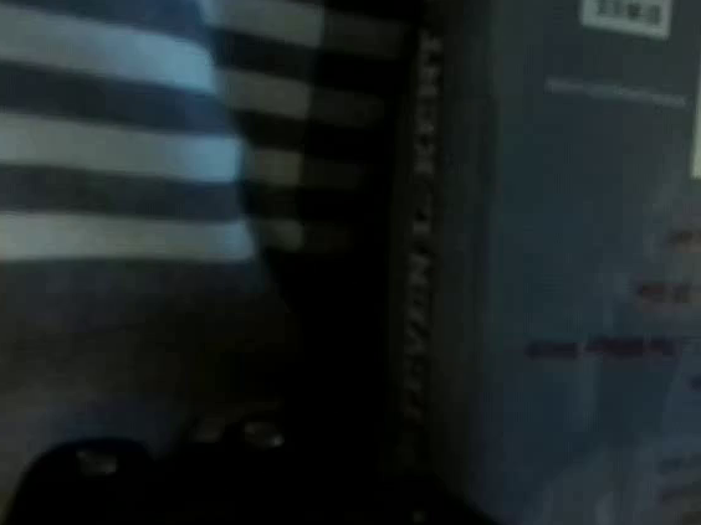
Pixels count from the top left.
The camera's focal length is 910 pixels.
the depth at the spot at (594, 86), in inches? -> 5
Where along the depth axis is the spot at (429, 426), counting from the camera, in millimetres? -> 121
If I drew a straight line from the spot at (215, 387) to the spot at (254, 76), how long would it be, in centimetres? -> 4
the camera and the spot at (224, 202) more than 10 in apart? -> No.
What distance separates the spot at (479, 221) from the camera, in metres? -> 0.11
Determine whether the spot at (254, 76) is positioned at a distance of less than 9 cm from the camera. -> No.
